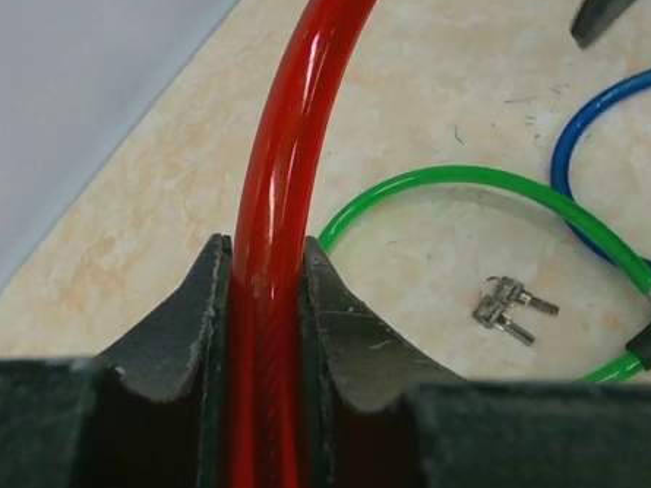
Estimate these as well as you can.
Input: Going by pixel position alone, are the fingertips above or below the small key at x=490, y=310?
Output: above
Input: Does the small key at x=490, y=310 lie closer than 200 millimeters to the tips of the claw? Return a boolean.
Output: false
